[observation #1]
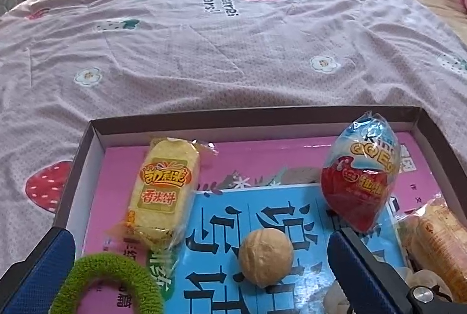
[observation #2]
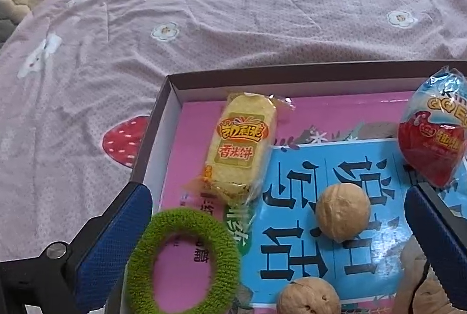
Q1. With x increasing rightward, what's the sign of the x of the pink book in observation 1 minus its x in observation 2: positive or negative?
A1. negative

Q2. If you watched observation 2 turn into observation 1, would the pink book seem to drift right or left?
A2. left

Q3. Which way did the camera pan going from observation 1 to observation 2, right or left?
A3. left

